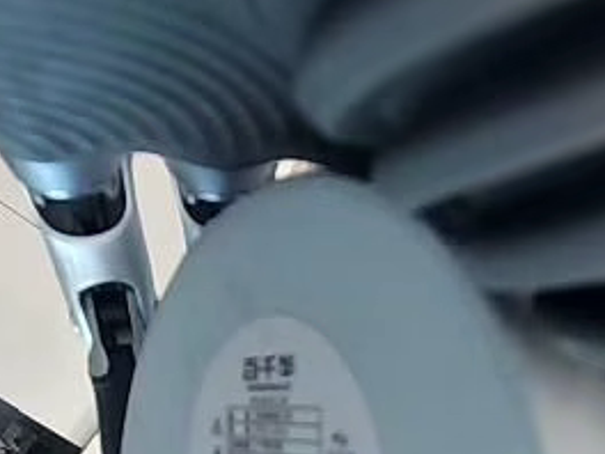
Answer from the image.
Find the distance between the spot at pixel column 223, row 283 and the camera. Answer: 92 mm.
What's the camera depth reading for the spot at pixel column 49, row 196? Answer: 123 mm.
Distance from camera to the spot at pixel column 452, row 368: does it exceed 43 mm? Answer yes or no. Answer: Yes.
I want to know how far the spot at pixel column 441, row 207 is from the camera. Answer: 70 mm.
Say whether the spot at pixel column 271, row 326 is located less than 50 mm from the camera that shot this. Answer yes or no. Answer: No.
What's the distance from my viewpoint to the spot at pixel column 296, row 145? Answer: 88 mm.
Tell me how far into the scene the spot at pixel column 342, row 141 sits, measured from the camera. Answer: 77 mm.
